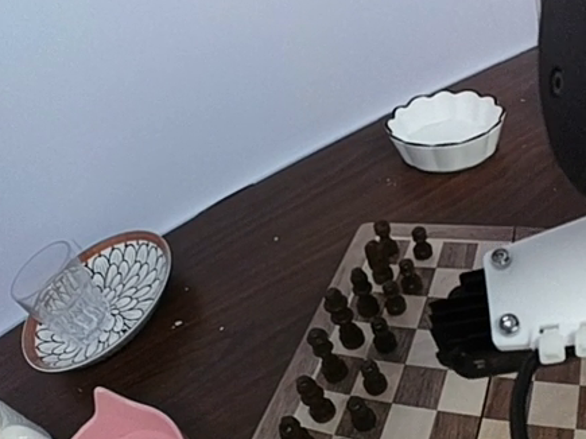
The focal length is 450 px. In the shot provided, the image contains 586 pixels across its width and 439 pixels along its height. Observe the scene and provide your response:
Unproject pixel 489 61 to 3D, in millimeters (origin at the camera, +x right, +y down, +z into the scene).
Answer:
(341, -284, 716)

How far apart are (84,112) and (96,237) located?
0.550ft

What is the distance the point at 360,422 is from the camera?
0.256 meters

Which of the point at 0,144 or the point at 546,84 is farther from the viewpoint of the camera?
the point at 0,144

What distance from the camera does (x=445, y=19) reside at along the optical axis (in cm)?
64.5

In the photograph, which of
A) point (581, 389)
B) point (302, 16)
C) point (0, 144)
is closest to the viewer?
point (581, 389)

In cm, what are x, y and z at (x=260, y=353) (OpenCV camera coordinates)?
(-2.9, 11.3, 37.4)

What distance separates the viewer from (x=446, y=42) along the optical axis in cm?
66.4

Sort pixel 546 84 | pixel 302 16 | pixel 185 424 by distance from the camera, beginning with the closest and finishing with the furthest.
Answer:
pixel 546 84 < pixel 185 424 < pixel 302 16

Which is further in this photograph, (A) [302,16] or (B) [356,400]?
(A) [302,16]

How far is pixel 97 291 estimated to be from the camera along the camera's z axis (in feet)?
1.503

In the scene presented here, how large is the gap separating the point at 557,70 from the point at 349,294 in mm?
298

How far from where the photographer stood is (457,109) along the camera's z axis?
0.539 metres

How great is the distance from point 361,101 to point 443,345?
0.563 metres

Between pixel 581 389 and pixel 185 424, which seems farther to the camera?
pixel 185 424

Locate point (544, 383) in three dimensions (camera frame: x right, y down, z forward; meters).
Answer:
(0.154, 0.102, 0.237)

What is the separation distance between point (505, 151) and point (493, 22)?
1.142ft

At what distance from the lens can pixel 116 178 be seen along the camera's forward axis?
0.560 m

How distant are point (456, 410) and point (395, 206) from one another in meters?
0.255

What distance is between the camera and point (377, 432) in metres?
0.256

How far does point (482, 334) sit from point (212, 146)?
512mm

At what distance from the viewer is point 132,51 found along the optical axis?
504 mm

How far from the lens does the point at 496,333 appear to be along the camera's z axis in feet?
0.400
